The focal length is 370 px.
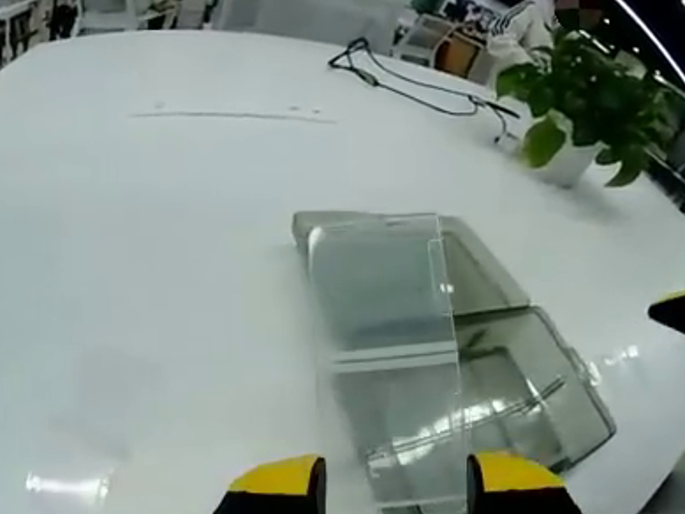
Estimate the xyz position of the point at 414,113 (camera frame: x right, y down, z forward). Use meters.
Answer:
(0.126, -0.268, 0.643)

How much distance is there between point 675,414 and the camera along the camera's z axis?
258 mm

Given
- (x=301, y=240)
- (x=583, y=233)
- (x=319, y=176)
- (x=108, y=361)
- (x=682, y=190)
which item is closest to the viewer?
(x=108, y=361)

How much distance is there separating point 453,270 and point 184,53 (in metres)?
0.695

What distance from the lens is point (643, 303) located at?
1.330 ft

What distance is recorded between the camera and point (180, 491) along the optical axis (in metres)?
0.145

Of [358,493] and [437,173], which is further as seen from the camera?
[437,173]

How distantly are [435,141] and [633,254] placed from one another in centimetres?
41.4

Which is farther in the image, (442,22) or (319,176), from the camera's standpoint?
(442,22)

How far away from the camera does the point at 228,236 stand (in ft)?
0.938

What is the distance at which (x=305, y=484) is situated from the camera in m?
0.082

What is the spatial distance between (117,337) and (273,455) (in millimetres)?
121

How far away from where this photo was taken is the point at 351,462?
18.1 cm

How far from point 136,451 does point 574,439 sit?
0.921 ft

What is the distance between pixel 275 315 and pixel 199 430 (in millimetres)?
93

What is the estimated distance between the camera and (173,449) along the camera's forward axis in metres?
0.161

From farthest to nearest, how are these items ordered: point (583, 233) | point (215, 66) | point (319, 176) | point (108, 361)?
1. point (215, 66)
2. point (583, 233)
3. point (319, 176)
4. point (108, 361)

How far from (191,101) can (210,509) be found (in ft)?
1.599

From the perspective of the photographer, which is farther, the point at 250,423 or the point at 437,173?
the point at 437,173

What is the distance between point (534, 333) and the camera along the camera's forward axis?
0.813 feet

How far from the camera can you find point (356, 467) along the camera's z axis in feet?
0.587

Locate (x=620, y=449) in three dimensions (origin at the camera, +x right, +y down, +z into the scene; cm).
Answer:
(23.2, 16.0, 21.6)

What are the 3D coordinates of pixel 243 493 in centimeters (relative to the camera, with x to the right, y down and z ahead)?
(-2.7, 5.8, 7.7)
